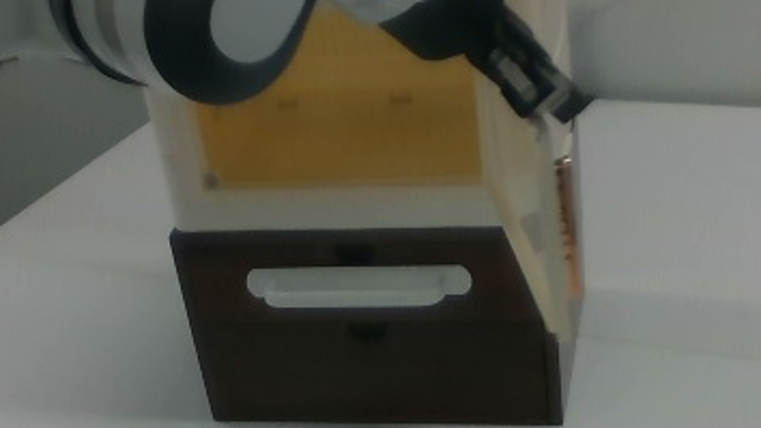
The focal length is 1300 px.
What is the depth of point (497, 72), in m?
0.76
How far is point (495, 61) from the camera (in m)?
0.76
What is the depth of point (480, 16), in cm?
73.5
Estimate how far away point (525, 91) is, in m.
0.76
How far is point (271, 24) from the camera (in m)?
0.63
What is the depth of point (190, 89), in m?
0.64
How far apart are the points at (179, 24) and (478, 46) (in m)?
0.20
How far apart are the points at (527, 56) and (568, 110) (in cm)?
7.5
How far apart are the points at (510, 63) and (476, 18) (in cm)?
3.9
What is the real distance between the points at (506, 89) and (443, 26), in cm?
8.9
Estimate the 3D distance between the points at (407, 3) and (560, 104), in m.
0.17
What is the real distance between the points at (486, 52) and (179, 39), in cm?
21.0
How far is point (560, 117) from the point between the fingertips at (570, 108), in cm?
1.2
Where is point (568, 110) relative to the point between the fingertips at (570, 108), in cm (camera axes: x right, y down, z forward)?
-0.4, 0.5, -1.5
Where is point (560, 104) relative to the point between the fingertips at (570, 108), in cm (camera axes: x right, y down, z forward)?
-1.1, 0.2, -2.5
